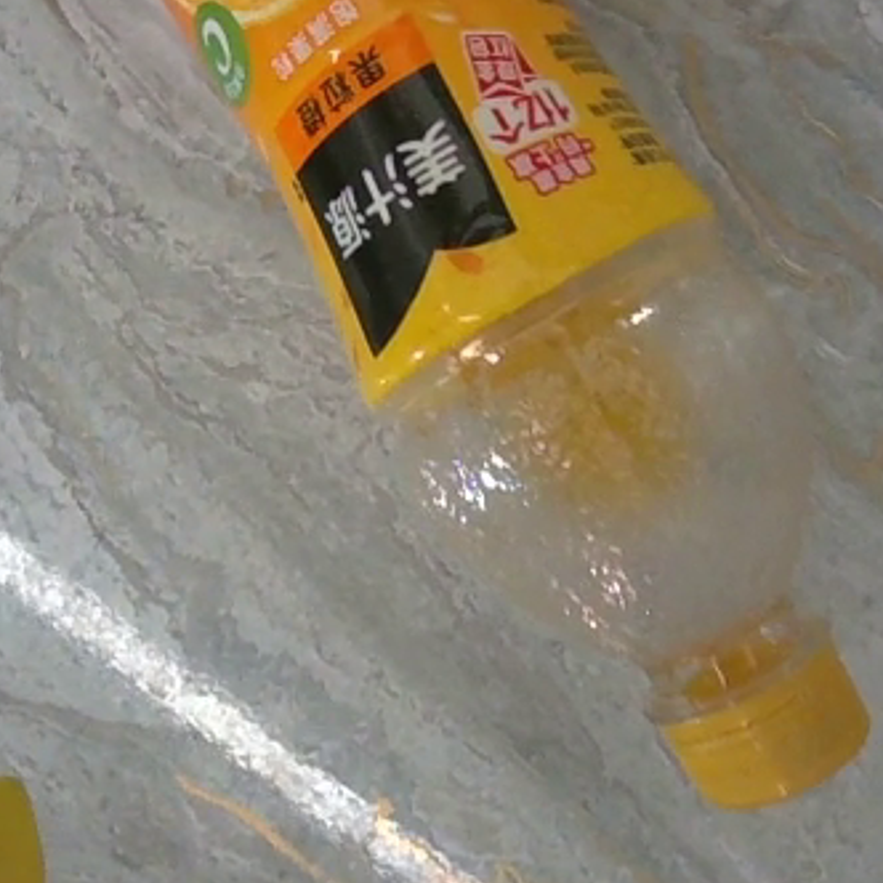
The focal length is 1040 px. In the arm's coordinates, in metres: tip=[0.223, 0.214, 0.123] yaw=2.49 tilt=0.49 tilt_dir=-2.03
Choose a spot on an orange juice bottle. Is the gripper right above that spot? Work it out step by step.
Orange juice bottle: at (589, 384)
Spot straight below the gripper: (534, 632)
Error right in the picture: about 0.011 m
Error up in the picture: about 0.043 m
Picture right, in the arm's axes = (cos(yaw), sin(yaw)) = (cos(2.49), sin(2.49)) = (-0.795, 0.606)
Picture up, in the arm's axes = (-sin(yaw), cos(yaw)) = (-0.606, -0.795)
Move = error right * picture right + error up * picture up = 0.011 * (-0.795, 0.606) + 0.043 * (-0.606, -0.795) = (-0.035, -0.028) m
New position = tip + move = (0.223, 0.214) + (-0.035, -0.028) = (0.188, 0.186) m
Length of the move = sqrt((-0.035)^2 + (-0.028)^2) = 0.045 m
Lined up (within 0.02 m)? 0.045 >= 0.02, so no
